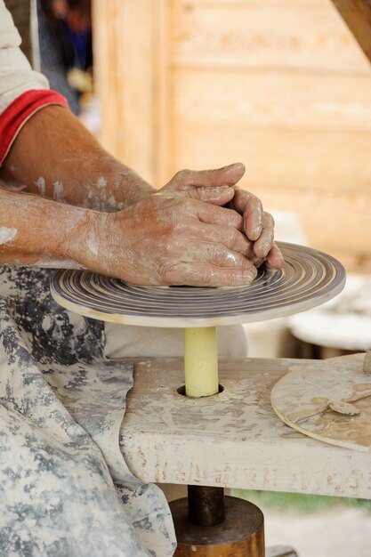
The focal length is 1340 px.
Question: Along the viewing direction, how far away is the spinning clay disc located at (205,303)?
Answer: 1.32 m

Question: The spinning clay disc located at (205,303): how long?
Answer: 0.29 m

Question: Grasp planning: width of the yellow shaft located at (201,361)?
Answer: 0.03 m

